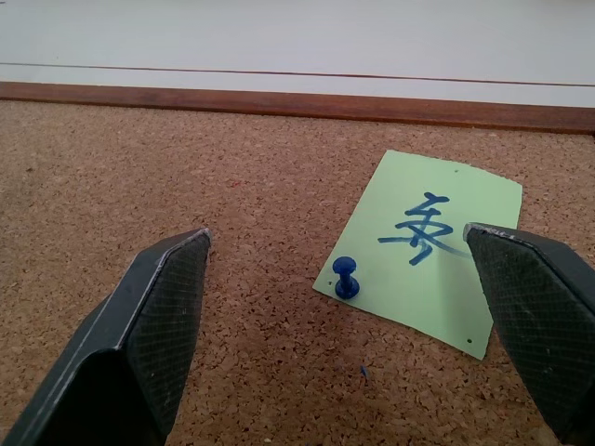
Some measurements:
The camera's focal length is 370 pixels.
### Find a green note. Give the pixel, then the depth in cm.
(422, 243), 12.2 cm

### Depth of the blue pushpin from the viewer?
10.7 cm

